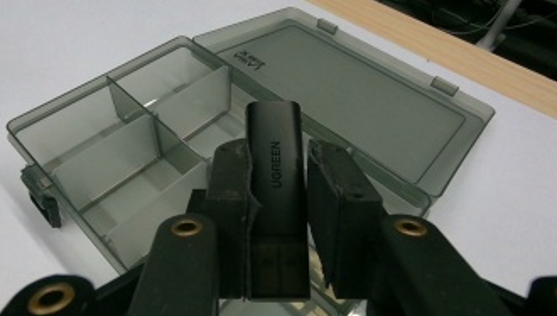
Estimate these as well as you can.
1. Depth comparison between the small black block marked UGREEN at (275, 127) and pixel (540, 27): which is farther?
Pixel (540, 27)
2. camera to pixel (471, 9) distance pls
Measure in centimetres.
169 cm
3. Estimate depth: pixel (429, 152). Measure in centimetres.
27 cm
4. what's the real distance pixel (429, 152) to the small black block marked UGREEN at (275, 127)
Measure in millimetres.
201 mm
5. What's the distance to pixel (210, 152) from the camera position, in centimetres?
25 cm
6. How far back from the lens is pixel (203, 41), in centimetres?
28 cm
